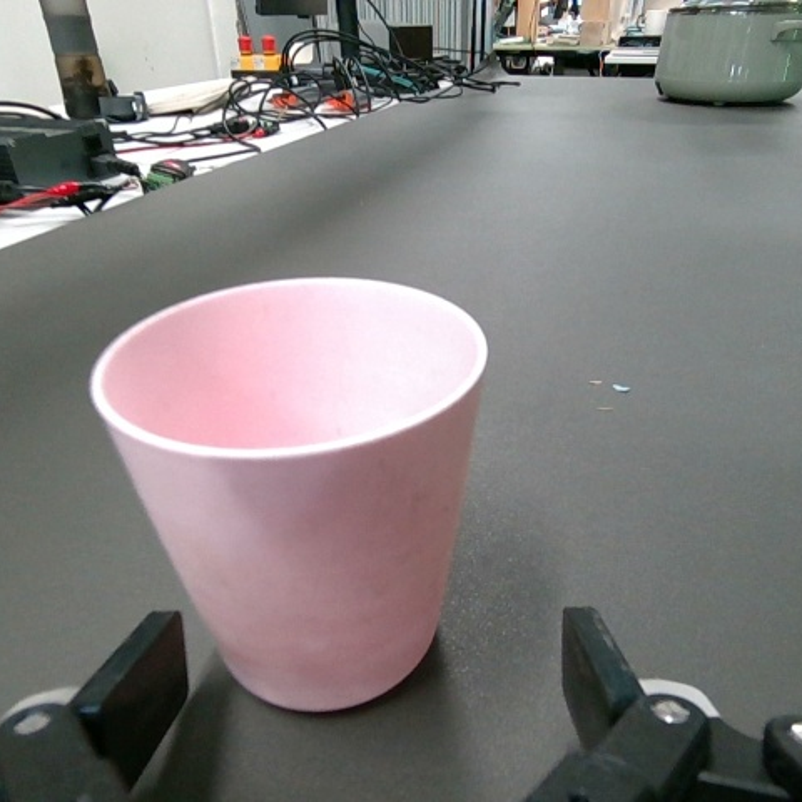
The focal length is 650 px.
Is the cup positioned nearer to the camera than the pot at column 725, row 50, or farther away from it? Answer with closer or farther.

closer

The pot at column 725, row 50 is where the cup has to end up. Which way does it move, left or right?

right

The cup wider than 10 cm?

no

On screen, relative to the pot at column 725, row 50, is the cup up or down?

down

